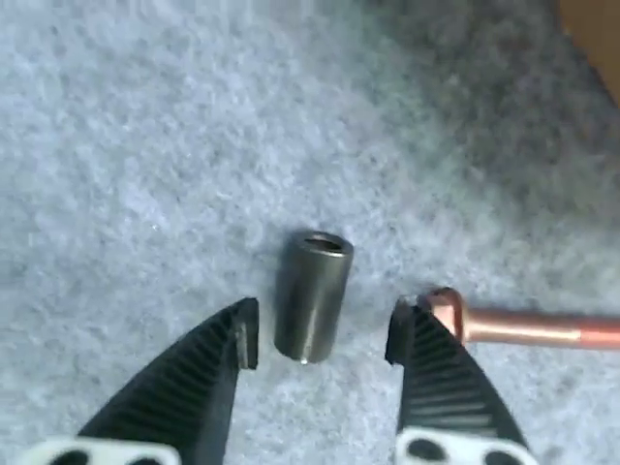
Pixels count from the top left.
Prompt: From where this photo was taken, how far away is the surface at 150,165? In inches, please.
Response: 4.9 in

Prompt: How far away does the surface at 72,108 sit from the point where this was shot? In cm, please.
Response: 12.0 cm

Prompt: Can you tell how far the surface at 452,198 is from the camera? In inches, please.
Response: 4.9 in

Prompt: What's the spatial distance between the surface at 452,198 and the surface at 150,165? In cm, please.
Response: 8.6 cm

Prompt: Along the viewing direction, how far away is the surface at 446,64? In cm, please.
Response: 12.1 cm

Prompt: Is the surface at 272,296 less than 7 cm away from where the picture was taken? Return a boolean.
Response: False

